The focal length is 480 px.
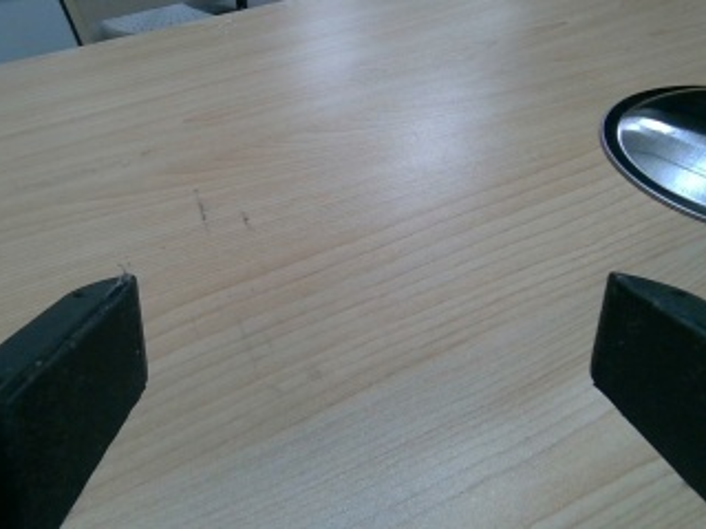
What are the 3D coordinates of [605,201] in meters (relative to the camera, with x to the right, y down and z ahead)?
(0.131, -0.033, 0.260)

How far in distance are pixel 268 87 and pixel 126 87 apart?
11.2cm

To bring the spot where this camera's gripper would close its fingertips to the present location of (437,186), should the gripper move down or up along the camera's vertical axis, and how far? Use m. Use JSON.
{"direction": "up", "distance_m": 0.051}

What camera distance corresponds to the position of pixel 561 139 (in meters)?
0.30

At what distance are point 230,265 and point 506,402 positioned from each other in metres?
0.14

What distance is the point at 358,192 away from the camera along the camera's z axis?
26.6 cm

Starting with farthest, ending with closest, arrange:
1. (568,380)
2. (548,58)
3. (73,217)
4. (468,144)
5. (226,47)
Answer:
(226,47)
(548,58)
(468,144)
(73,217)
(568,380)

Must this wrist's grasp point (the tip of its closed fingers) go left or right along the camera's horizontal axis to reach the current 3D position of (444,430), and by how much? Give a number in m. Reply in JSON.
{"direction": "right", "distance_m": 0.032}

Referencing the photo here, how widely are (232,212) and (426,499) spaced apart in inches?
6.68

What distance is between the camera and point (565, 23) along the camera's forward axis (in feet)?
1.36

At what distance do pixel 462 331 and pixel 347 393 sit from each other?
56 millimetres

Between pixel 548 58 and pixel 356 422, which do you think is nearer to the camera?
pixel 356 422

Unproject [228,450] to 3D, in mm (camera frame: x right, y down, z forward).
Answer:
(-45, 67, 170)

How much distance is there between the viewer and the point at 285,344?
7.88 inches

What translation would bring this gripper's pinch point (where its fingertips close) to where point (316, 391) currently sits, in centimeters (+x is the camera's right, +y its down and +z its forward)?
(-1.5, 4.2, 7.2)

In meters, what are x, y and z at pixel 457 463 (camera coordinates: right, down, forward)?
(0.036, 0.069, 0.168)

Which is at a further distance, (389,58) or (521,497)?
(389,58)

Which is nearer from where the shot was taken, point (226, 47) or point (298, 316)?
point (298, 316)

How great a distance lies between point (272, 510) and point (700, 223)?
23.9 centimetres

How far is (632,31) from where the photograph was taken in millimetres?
398

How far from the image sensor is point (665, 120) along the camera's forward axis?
0.29 metres

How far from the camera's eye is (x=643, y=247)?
23.7cm

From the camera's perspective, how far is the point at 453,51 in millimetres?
382

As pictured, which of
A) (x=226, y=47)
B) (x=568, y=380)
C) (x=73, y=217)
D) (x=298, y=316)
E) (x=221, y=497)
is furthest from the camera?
(x=226, y=47)

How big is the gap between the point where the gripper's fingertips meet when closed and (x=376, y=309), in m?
0.10

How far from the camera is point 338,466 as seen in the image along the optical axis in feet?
0.55

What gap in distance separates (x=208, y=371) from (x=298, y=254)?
7.3 centimetres
